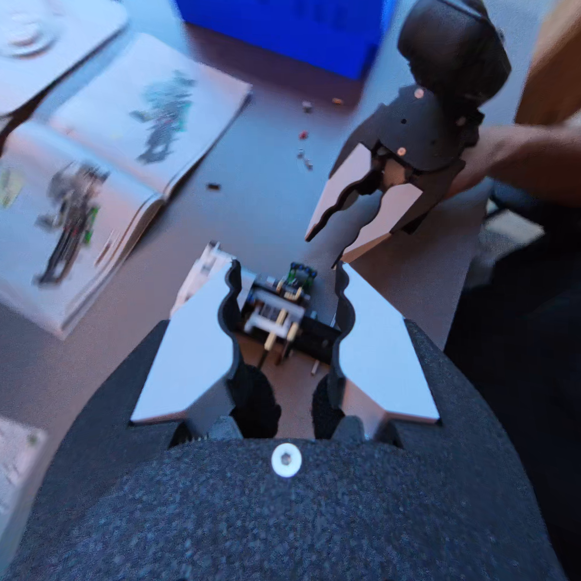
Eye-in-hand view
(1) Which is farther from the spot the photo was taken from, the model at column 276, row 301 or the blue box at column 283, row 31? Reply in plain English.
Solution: Comparing the model at column 276, row 301 with the blue box at column 283, row 31, the object at greater depth is the blue box.
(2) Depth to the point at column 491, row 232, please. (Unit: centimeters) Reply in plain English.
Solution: The point at column 491, row 232 lies at roughly 108.0 centimeters from the camera.
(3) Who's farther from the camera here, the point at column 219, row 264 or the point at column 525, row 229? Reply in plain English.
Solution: Between the point at column 219, row 264 and the point at column 525, row 229, the object deeper in the scene is the point at column 525, row 229.
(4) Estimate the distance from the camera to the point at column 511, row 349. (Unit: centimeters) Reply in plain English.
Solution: The point at column 511, row 349 is at a depth of 28.4 centimeters.
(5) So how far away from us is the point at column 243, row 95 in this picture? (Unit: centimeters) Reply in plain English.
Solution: In this image, the depth of the point at column 243, row 95 is roughly 32.4 centimeters.
